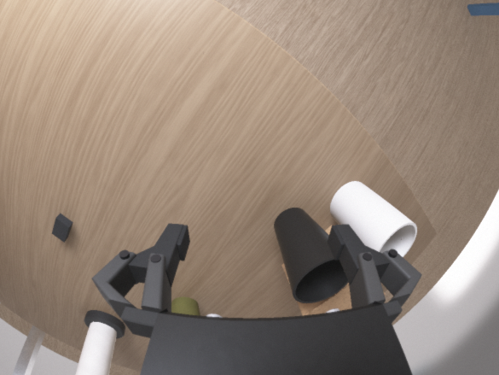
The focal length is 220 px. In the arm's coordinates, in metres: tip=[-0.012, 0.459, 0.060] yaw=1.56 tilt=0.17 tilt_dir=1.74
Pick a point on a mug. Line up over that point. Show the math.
Mug: pixel (373, 219)
Where the gripper would land: (230, 153)
Error right in the image ≈ 0.148 m
Error up in the image ≈ -0.052 m
Image right, in the arm's axes = (cos(yaw), sin(yaw)) = (cos(1.56), sin(1.56)) = (0.011, 1.000)
Image up, in the arm's axes = (-sin(yaw), cos(yaw)) = (-1.000, 0.011)
Move = error right · image right + error up · image up = 0.148 · (0.011, 1.000) + (-0.052) · (-1.000, 0.011) = (0.054, 0.147) m
Target = tip + move = (-0.012, 0.459) + (0.054, 0.147) = (0.042, 0.606) m
Length of the move = √(0.054² + 0.147²) = 0.157 m
Lined up before moving (within 0.02 m)? 0.157 ≥ 0.02, so no
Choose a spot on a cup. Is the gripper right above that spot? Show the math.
Cup: pixel (307, 254)
Where the gripper would land: (230, 153)
Error right in the image ≈ 0.062 m
Error up in the image ≈ -0.071 m
Image right, in the arm's axes = (cos(yaw), sin(yaw)) = (cos(1.56), sin(1.56)) = (0.011, 1.000)
Image up, in the arm's axes = (-sin(yaw), cos(yaw)) = (-1.000, 0.011)
Move = error right · image right + error up · image up = 0.062 · (0.011, 1.000) + (-0.071) · (-1.000, 0.011) = (0.072, 0.061) m
Target = tip + move = (-0.012, 0.459) + (0.072, 0.061) = (0.060, 0.520) m
Length of the move = √(0.072² + 0.061²) = 0.094 m
Lined up (within 0.02 m)? 0.094 ≥ 0.02, so no
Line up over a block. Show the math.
Block: pixel (61, 227)
Where the gripper would land: (230, 153)
Error right in the image ≈ -0.234 m
Error up in the image ≈ -0.088 m
Image right, in the arm's axes = (cos(yaw), sin(yaw)) = (cos(1.56), sin(1.56)) = (0.011, 1.000)
Image up, in the arm's axes = (-sin(yaw), cos(yaw)) = (-1.000, 0.011)
Move = error right · image right + error up · image up = -0.234 · (0.011, 1.000) + (-0.088) · (-1.000, 0.011) = (0.085, -0.235) m
Target = tip + move = (-0.012, 0.459) + (0.085, -0.235) = (0.073, 0.224) m
Length of the move = √(0.085² + (-0.235)²) = 0.250 m
Lined up before moving (within 0.02 m)? 0.250 ≥ 0.02, so no
